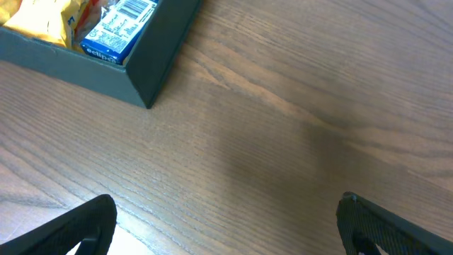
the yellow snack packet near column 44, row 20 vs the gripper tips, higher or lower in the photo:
higher
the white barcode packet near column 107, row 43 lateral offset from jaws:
left 10 cm
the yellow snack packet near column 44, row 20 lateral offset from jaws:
left 15 cm
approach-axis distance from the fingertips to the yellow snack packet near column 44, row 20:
13 cm
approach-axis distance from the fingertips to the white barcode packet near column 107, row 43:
13 cm
